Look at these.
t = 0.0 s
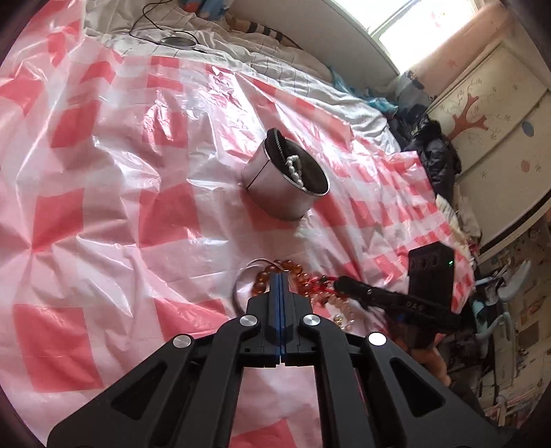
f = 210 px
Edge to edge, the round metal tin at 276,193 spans 8.6 centimeters.
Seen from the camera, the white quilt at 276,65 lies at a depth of 58.2 centimeters.
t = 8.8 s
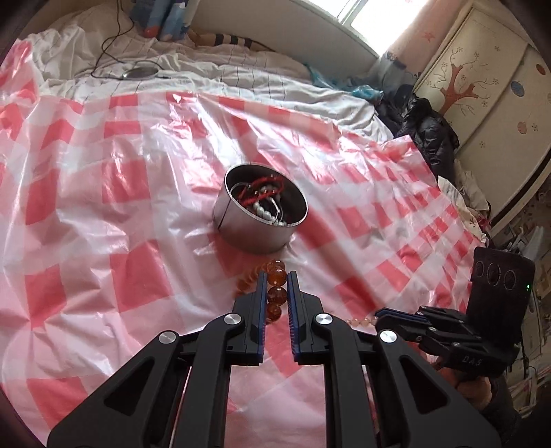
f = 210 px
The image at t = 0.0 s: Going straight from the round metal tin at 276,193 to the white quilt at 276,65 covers 62.4 centimeters.
